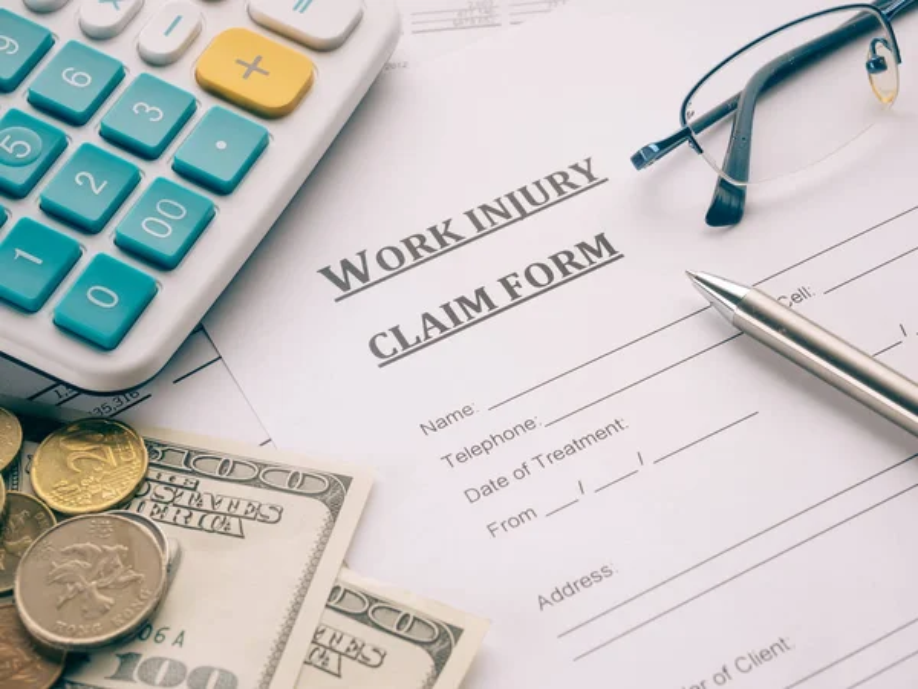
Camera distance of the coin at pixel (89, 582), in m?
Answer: 0.252 metres
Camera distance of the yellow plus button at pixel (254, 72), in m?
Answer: 0.283 metres
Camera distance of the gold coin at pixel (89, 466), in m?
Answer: 0.265 metres
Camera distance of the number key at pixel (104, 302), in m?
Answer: 0.263 metres
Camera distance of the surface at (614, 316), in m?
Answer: 0.281 metres
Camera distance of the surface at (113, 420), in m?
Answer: 0.271 metres
